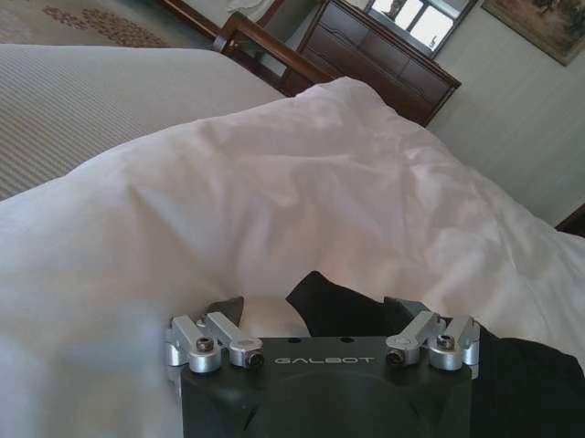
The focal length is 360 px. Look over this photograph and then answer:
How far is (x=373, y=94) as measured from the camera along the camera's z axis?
1269 mm

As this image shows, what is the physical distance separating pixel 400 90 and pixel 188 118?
2296 mm

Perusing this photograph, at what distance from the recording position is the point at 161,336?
0.146 m

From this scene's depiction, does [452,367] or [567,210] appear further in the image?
[567,210]

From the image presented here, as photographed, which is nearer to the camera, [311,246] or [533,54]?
[311,246]

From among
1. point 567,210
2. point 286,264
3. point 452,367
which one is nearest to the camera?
point 452,367

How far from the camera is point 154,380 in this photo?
0.140 meters

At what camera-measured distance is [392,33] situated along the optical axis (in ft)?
8.425

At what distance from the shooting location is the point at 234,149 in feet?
1.018

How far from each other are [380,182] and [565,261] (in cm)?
70.7

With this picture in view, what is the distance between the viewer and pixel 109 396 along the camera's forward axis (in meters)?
0.123

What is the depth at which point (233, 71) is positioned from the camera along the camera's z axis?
124.5 cm

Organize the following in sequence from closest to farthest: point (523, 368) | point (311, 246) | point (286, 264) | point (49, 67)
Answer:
point (286, 264), point (311, 246), point (523, 368), point (49, 67)

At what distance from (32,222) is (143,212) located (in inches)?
1.73

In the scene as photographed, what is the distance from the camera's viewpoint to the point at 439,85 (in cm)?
261.0

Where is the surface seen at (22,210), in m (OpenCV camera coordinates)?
(-0.113, -0.006, 0.149)

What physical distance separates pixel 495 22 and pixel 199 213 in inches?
134.40

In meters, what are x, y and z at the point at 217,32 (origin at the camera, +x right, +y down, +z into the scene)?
(-0.553, -1.369, 2.557)

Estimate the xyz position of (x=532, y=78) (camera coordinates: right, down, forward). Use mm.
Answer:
(1902, -1170, 2864)

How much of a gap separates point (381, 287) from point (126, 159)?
227 mm

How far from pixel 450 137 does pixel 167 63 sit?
9.310 ft

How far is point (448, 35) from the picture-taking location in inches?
112.42

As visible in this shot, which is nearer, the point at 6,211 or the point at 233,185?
the point at 6,211
